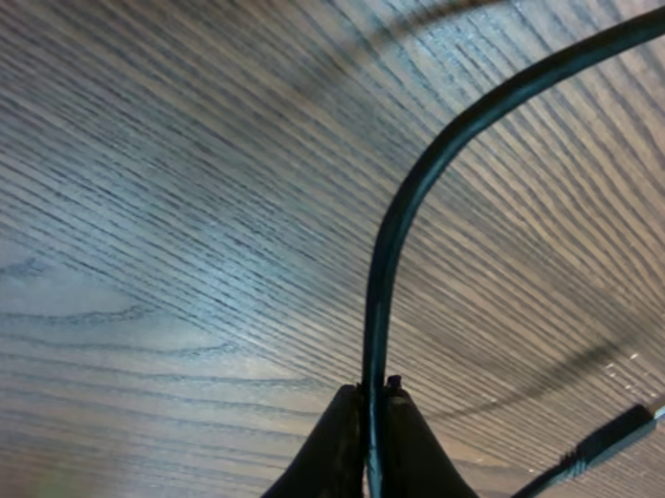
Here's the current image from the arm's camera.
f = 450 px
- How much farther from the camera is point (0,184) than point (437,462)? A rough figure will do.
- approximately 63 mm
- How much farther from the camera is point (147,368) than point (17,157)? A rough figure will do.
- approximately 40 mm
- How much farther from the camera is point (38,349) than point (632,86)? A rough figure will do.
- approximately 36 mm
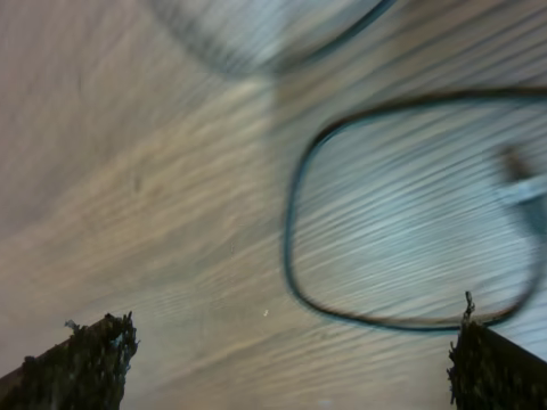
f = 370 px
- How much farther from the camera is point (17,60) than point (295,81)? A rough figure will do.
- approximately 32 mm
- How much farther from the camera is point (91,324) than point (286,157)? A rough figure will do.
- approximately 148 mm
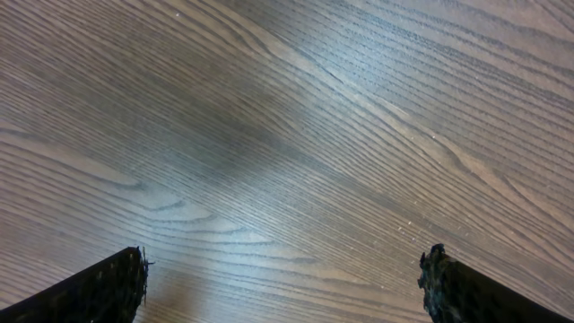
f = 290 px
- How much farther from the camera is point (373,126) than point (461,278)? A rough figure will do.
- approximately 174 mm
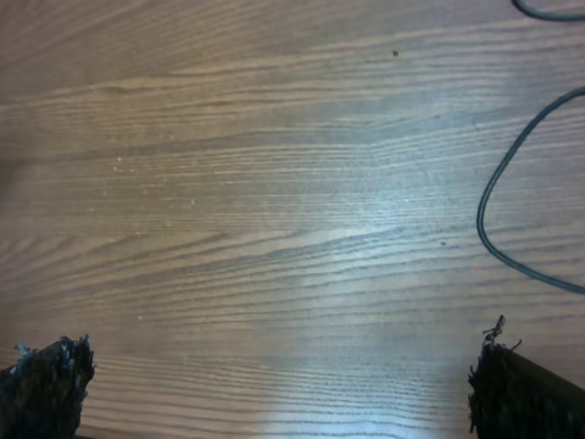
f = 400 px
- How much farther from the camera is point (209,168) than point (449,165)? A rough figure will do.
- approximately 60 mm
